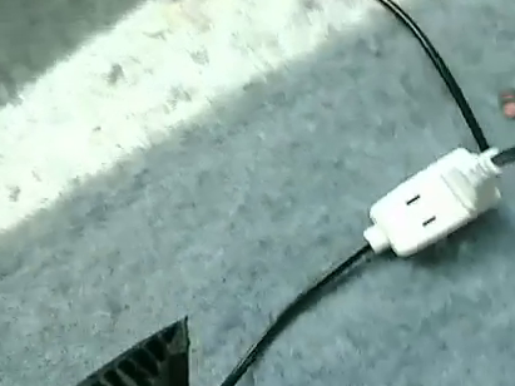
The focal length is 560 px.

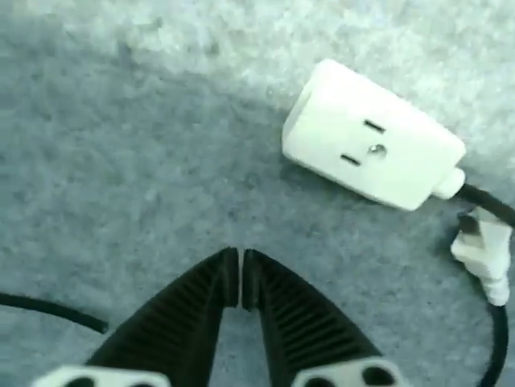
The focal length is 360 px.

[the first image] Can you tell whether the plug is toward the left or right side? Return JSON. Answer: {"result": "right"}
